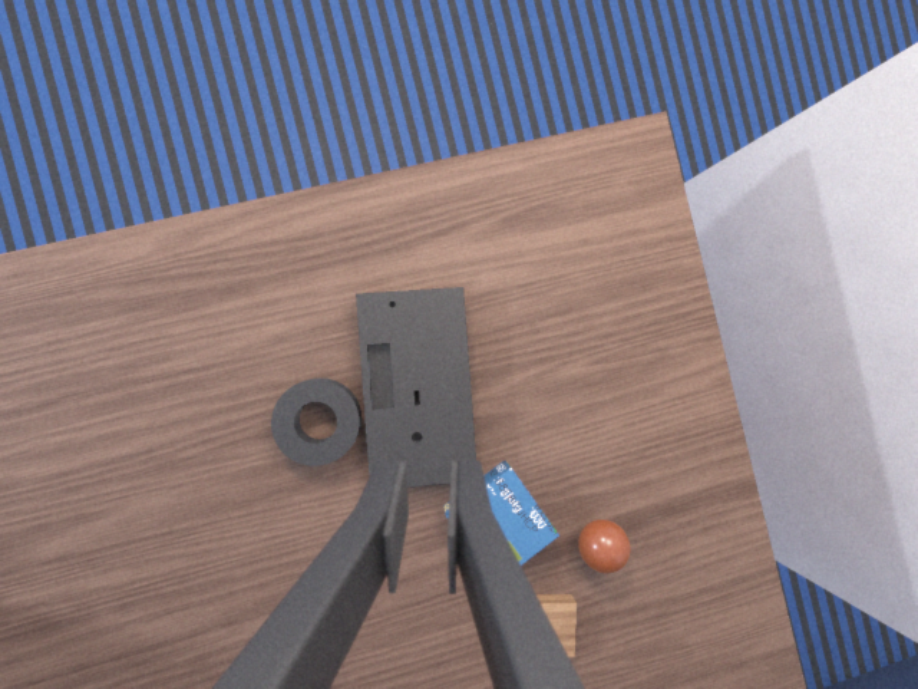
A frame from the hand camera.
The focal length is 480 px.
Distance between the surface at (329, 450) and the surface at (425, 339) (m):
0.111
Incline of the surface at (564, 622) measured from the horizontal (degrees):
0
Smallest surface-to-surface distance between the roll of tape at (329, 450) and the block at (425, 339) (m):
0.005
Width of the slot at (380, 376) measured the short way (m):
0.017
